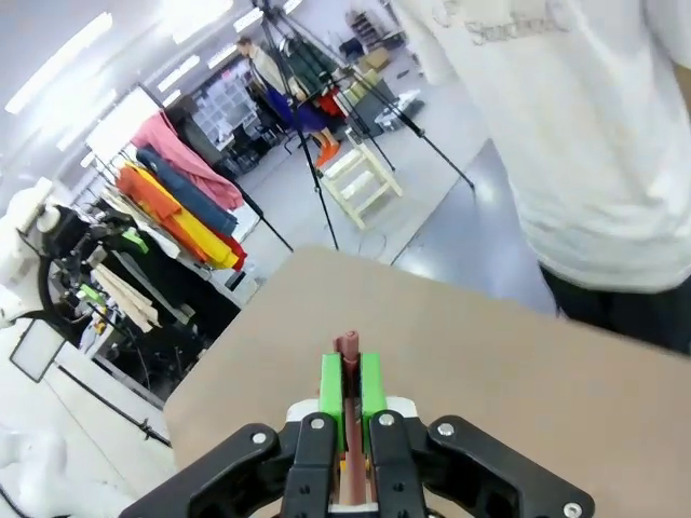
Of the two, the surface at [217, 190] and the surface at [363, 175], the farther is the surface at [363, 175].
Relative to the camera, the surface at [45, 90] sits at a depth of 10.1 feet.
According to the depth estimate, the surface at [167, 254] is 6.0 feet from the camera.
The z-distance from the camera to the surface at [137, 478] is 3.7 feet.
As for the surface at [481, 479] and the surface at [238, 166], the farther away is the surface at [238, 166].
